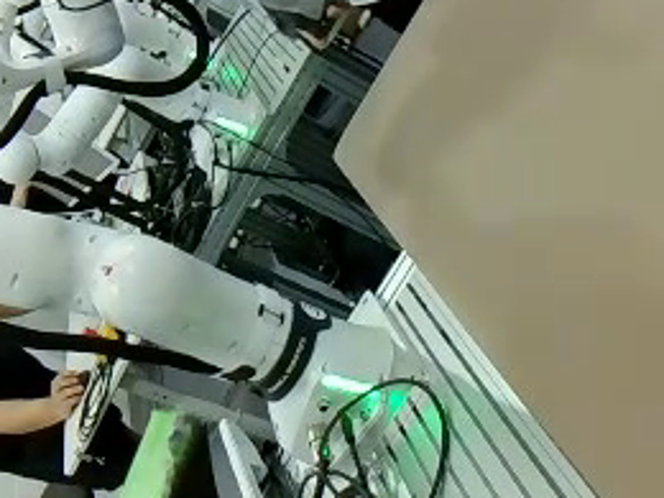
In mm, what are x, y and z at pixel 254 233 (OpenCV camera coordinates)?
(-229, -43, 2712)

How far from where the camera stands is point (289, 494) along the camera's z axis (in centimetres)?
124.1

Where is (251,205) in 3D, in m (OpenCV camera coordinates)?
(-0.212, -0.112, 2.420)

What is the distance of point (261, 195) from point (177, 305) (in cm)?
140.6

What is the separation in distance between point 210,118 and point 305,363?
5.151ft

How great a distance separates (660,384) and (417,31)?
71.7cm

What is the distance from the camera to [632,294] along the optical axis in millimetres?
645

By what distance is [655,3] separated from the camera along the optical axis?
758 millimetres

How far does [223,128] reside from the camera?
2501 millimetres

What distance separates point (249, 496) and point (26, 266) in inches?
18.33

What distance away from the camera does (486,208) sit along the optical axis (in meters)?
0.863

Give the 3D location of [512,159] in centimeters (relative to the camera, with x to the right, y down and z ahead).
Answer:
(17.0, -8.4, 86.4)

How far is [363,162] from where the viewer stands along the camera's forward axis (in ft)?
3.786

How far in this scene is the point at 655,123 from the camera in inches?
27.40

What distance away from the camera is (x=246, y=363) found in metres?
1.105

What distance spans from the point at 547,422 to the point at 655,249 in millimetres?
151

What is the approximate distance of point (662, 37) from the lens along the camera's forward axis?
732 mm
